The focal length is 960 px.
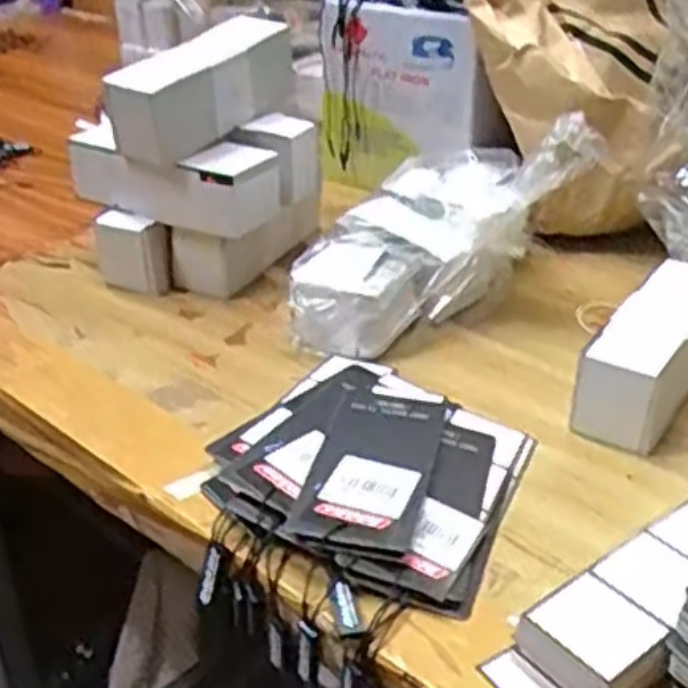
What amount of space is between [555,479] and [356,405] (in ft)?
0.32

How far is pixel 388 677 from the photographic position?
1.116 ft

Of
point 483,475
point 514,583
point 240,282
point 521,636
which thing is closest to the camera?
point 521,636

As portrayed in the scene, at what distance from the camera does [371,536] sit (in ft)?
1.22

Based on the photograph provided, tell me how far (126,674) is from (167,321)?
0.70 m

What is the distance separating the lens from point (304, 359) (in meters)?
0.52

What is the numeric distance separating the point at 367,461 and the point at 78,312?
24.7 cm

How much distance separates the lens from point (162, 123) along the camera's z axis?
52.8 cm

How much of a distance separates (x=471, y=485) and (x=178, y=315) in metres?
0.23

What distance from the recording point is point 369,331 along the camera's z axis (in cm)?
51.1

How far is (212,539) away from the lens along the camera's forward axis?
1.288 feet

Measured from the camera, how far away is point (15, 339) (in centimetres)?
52.7

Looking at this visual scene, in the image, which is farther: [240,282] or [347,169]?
[347,169]

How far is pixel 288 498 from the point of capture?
0.39 metres

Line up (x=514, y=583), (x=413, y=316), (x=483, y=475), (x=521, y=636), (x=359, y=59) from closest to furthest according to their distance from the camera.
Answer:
(x=521, y=636) → (x=514, y=583) → (x=483, y=475) → (x=413, y=316) → (x=359, y=59)

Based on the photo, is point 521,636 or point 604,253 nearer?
point 521,636

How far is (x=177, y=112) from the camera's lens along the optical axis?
535mm

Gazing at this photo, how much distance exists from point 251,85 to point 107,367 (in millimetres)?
200

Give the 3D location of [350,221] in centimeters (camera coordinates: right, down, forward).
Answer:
(0.4, -6.9, 54.8)

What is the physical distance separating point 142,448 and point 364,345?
13.5 cm

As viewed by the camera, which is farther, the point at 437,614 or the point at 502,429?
the point at 502,429

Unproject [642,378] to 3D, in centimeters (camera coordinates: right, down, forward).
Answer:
(13.4, 1.6, 43.3)

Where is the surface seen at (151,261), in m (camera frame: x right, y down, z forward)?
(-0.114, -0.049, 0.572)
